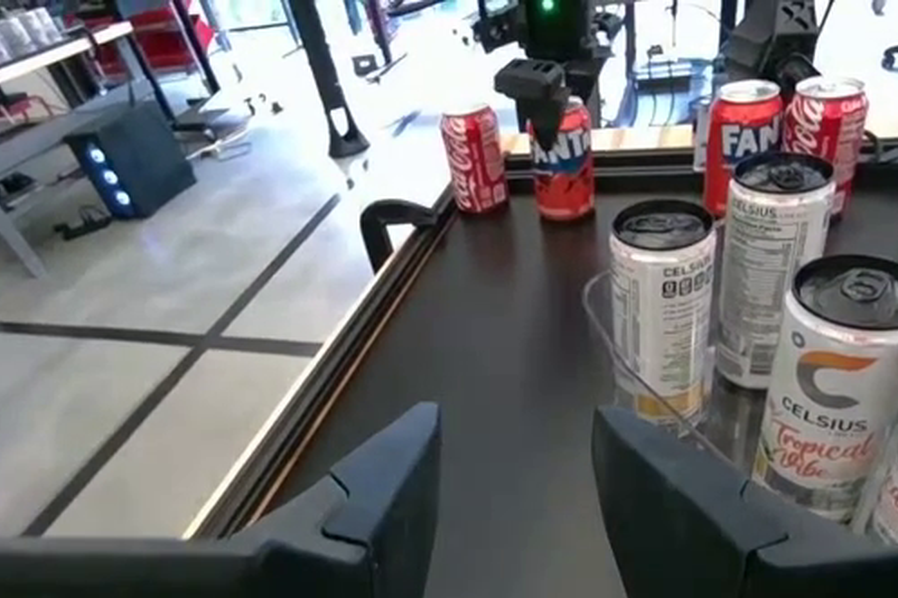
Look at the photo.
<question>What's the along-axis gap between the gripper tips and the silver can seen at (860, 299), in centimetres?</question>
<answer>14.4 centimetres</answer>
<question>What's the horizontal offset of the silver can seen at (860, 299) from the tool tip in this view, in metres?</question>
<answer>0.159 metres right</answer>
